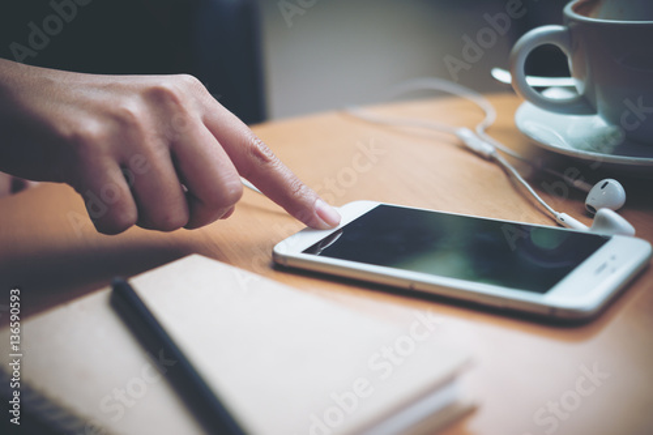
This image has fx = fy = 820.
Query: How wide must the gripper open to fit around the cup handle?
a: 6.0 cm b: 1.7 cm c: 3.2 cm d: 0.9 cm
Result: c
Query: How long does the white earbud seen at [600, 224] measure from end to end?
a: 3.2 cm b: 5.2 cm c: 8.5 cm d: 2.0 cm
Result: a
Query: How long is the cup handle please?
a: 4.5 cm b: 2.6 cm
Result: a
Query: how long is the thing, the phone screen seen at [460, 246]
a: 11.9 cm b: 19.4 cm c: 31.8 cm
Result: a
